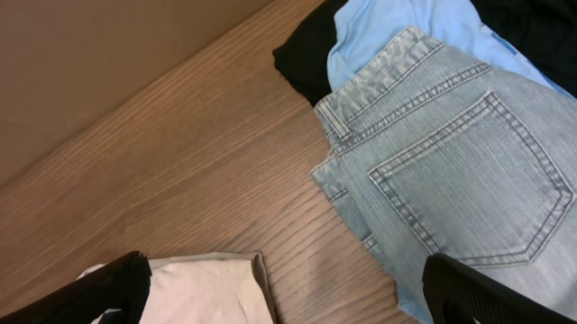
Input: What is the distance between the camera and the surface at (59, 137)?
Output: about 42.1 centimeters
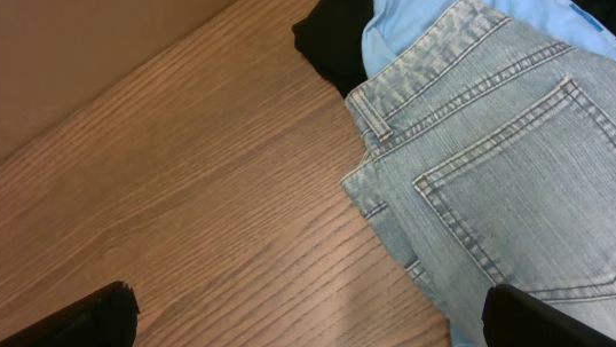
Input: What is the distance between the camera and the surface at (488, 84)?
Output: about 26.7 centimeters
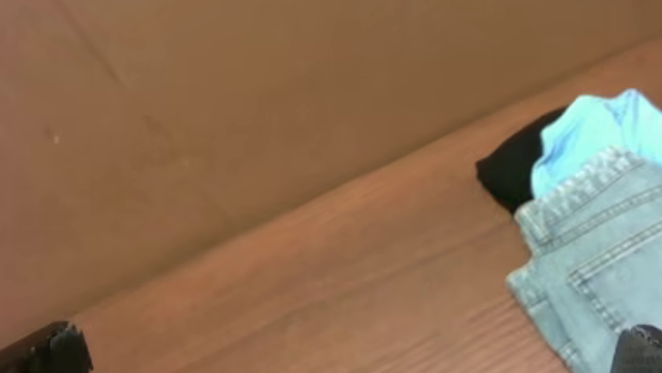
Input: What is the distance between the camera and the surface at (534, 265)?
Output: about 54.9 centimeters
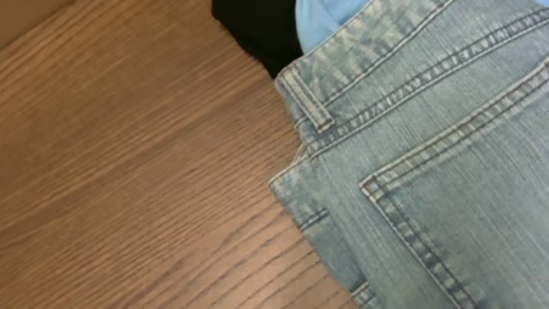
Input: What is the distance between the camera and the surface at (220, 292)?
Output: about 31.9 centimeters
